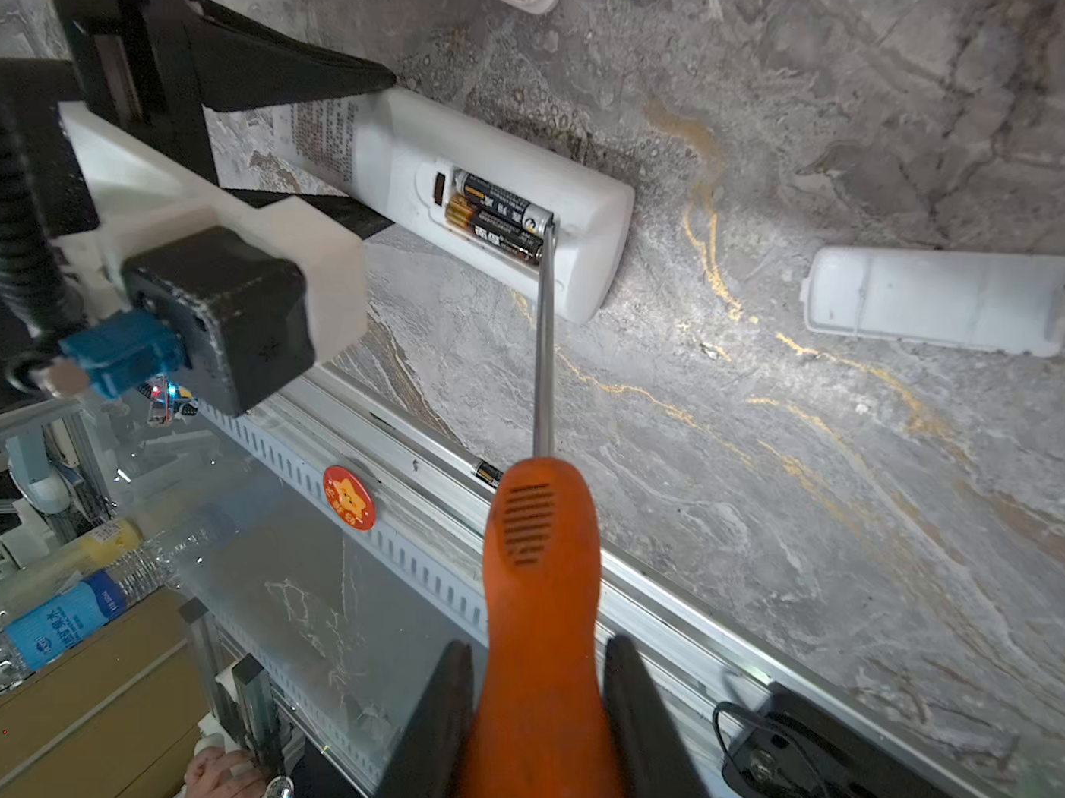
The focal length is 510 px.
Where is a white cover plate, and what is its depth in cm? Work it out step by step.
Position in the image: (937, 309)
Endpoints: (941, 345), (948, 250)
Apparent size = √((948 − 941)² + (345 − 250)²) = 95 px
Actual size ≈ 2.5 cm
Depth = focal length × actual size / apparent size = 510 × 2.5 / 95 = 13.4 cm
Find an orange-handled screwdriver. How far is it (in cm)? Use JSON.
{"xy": [541, 563], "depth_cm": 8.6}
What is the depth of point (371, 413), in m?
0.317
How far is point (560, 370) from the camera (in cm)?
22.5
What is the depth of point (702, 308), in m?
0.181
